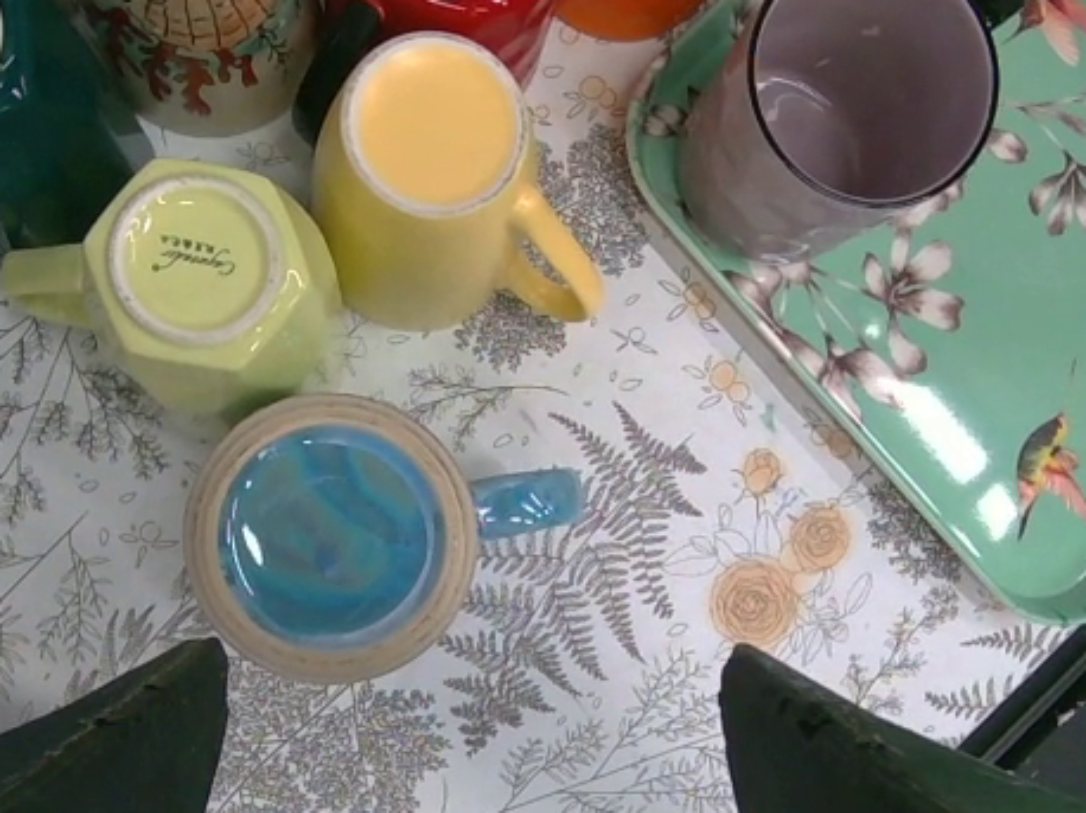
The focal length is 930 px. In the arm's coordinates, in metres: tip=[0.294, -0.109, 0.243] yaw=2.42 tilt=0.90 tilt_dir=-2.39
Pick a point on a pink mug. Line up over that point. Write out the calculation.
Pink mug: at (847, 105)
Going straight down, the gripper lands at: (420, 624)
Offset right in the image ≈ 0.176 m
Offset up in the image ≈ 0.208 m
Image right, in the arm's axes = (cos(yaw), sin(yaw)) = (cos(2.42), sin(2.42)) = (-0.751, 0.661)
Image up, in the arm's axes = (-sin(yaw), cos(yaw)) = (-0.661, -0.751)
Move = offset right × image right + offset up × image up = 0.176 × (-0.751, 0.661) + 0.208 × (-0.661, -0.751) = (-0.270, -0.040) m
New position = tip + move = (0.294, -0.109) + (-0.270, -0.040) = (0.024, -0.149) m
Distance to move = √((-0.270)² + (-0.040)²) = 0.273 m
Lined up before moving (within 0.02 m)? 0.273 ≥ 0.02, so no
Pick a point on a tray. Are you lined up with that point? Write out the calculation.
Tray: at (1042, 314)
Going straight down, the gripper lands at: (420, 624)
Offset right in the image ≈ 0.282 m
Offset up in the image ≈ 0.134 m
Image right, in the arm's axes = (cos(yaw), sin(yaw)) = (cos(2.42), sin(2.42)) = (-0.751, 0.661)
Image up, in the arm's axes = (-sin(yaw), cos(yaw)) = (-0.661, -0.751)
Move = offset right × image right + offset up × image up = 0.282 × (-0.751, 0.661) + 0.134 × (-0.661, -0.751) = (-0.300, 0.086) m
New position = tip + move = (0.294, -0.109) + (-0.300, 0.086) = (-0.006, -0.023) m
Distance to move = √((-0.300)² + 0.086²) = 0.312 m
Lined up (within 0.02 m)? 0.312 ≥ 0.02, so no
